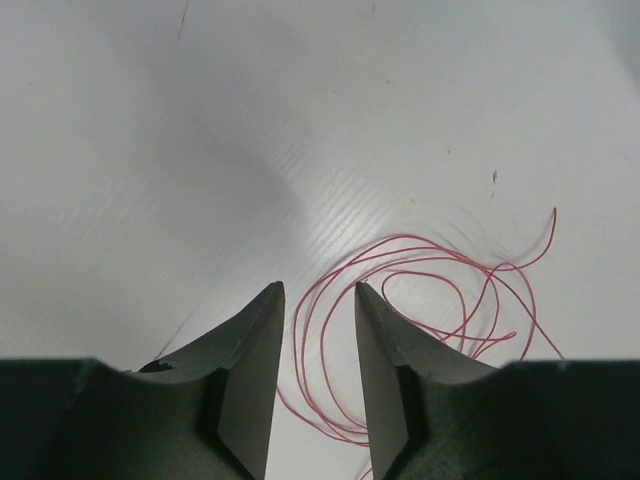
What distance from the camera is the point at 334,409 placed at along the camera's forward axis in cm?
25.6

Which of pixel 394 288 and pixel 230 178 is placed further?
pixel 394 288

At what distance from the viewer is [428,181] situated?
22.0cm

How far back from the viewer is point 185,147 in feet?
0.653

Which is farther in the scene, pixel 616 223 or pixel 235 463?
pixel 616 223

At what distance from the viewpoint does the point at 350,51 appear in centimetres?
19.7

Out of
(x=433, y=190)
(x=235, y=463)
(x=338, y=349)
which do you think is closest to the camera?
(x=235, y=463)

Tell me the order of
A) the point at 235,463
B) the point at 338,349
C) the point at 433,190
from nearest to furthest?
the point at 235,463 → the point at 433,190 → the point at 338,349

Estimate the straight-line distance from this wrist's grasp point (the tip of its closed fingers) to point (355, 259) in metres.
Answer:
0.084

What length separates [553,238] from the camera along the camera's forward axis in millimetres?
241

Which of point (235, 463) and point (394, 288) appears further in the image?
point (394, 288)

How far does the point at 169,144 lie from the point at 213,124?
0.96 inches

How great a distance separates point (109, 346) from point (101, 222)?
7.3 cm

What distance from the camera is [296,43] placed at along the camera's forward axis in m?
0.192

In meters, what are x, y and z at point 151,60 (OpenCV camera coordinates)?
(-0.076, -0.092, 0.187)

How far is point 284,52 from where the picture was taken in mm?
193

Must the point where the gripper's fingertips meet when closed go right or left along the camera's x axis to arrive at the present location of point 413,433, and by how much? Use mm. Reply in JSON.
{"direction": "right", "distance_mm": 17}

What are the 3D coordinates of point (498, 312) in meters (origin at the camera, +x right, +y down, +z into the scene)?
(0.123, 0.040, 0.250)

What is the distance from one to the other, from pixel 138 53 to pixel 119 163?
0.176ft

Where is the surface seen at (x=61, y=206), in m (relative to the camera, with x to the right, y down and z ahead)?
(-0.126, -0.023, 0.199)

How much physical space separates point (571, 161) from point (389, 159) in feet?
0.380

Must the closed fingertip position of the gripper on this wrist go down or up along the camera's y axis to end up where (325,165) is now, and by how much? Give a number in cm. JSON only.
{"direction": "up", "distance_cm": 6.3}

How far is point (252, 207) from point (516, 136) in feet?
0.517

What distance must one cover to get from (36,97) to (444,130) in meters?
0.207

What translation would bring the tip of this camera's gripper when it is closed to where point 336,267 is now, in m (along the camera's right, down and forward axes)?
(0.017, -0.008, 0.078)

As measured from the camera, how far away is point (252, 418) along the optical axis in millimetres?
91

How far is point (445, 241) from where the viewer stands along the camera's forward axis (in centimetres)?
23.2
